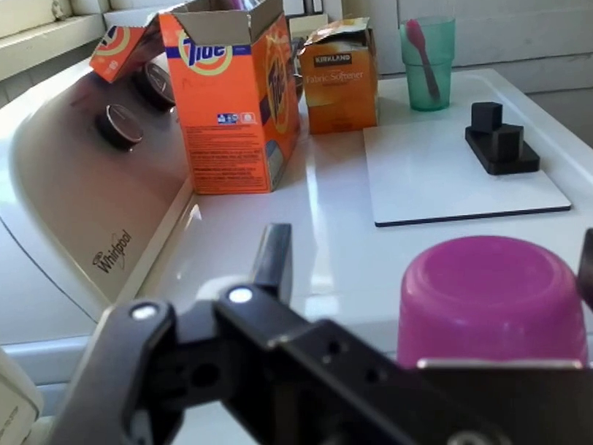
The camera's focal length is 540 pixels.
Q1. Give the 3D distance separating the white board at pixel (416, 177) and the softener box at pixel (339, 98). Reply in plain English.
A1. 22.7 cm or so.

Q2. Teleop here, how wide is the softener box at pixel (339, 98) so I can set the jaws? Reply in plain English.
A2. 11.2 cm, roughly.

Q3. what depth is the pink spoon at pixel (415, 36) at
Reply in plain English.
A3. Approximately 83.5 cm.

Q4. Would you say the orange soap box at pixel (226, 145) or the teal tumbler at pixel (442, 68) is farther from the camera? Reply in plain English.
A4. The teal tumbler is farther.

Q5. Which is nearer to the camera, would you say: the softener box at pixel (339, 98) or the white board at pixel (416, 177)? Reply in plain English.
A5. That's the white board.

